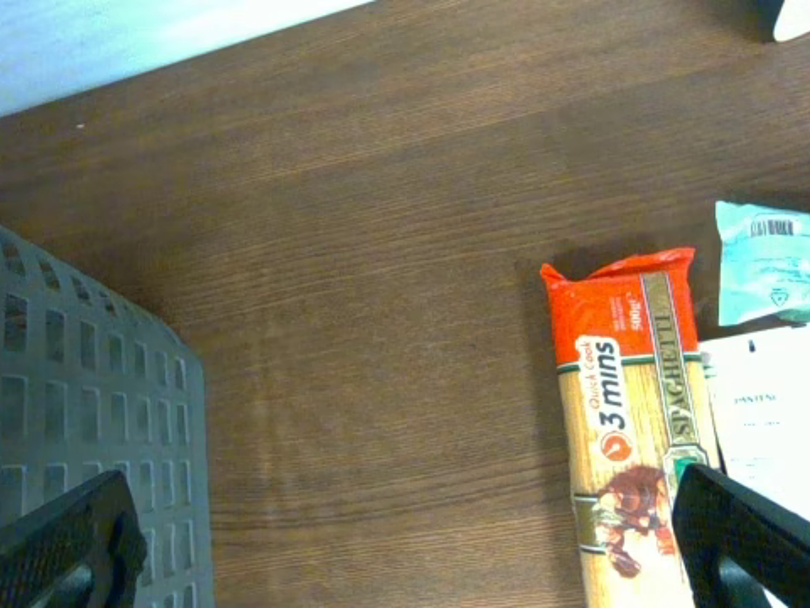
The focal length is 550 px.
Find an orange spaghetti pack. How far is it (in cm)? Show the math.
Position in the image: (630, 365)
Opposite edges: (569, 442), (713, 424)
Size in pixels = √((713 - 569)² + (442 - 424)²) = 145 px
Actual size ≈ 8.1 cm
Depth = focal length × actual size / size in pixels = 550 × 8.1 / 145 = 30.7 cm
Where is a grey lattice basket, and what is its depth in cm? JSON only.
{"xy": [37, 382], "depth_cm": 23.2}
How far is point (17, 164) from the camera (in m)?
0.51
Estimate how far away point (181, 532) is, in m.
0.34
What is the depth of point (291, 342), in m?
0.41
